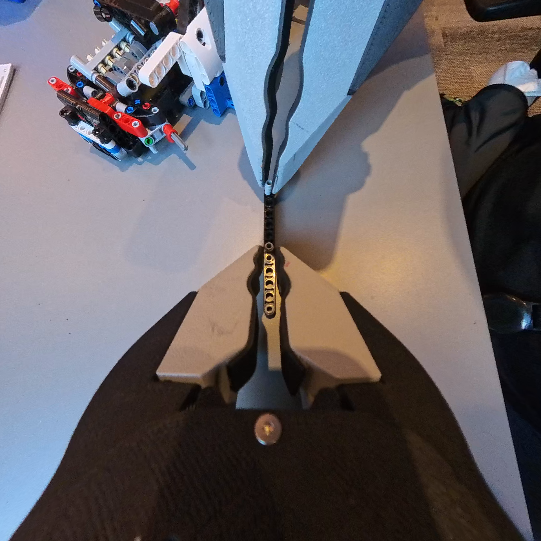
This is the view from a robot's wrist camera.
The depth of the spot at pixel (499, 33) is 1030mm.
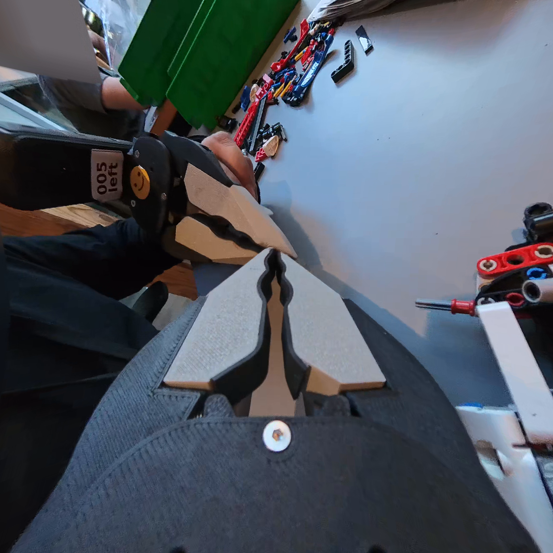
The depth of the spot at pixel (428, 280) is 134mm.
